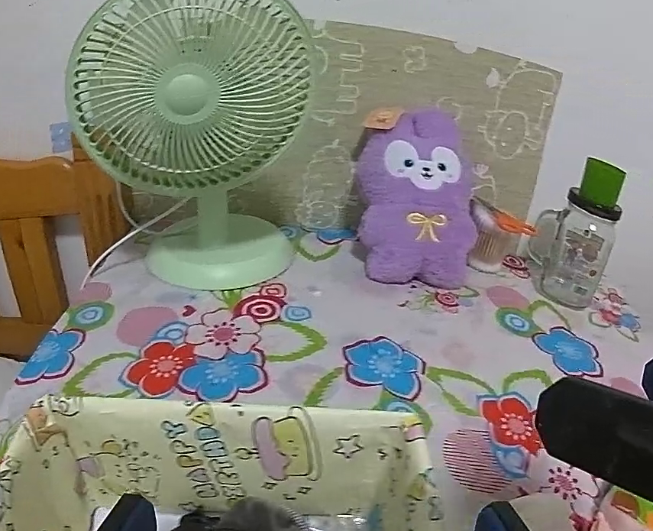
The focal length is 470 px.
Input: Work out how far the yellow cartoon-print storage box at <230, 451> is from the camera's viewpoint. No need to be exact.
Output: 22 centimetres.
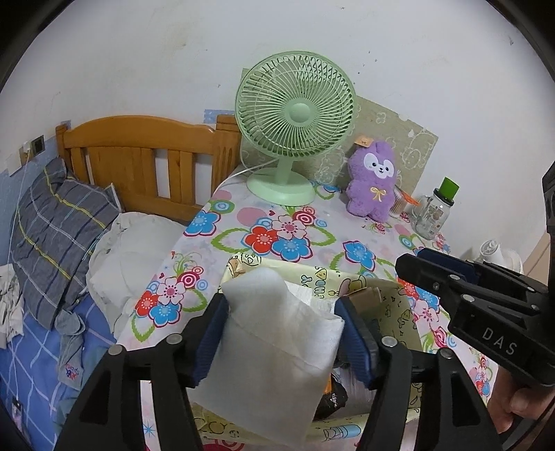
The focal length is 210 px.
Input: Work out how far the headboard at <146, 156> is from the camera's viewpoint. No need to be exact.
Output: 58 centimetres.
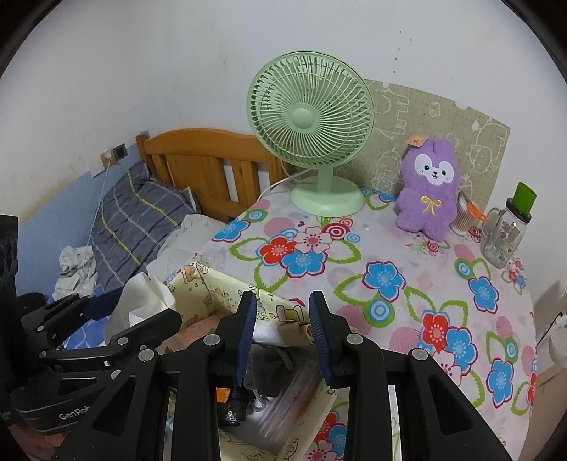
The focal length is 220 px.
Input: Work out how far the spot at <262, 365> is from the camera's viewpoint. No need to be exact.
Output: 18 centimetres.
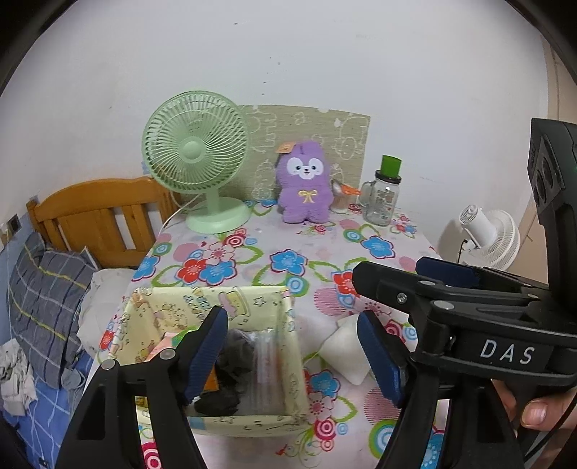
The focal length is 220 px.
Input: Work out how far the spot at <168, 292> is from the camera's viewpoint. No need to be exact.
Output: 23 centimetres.
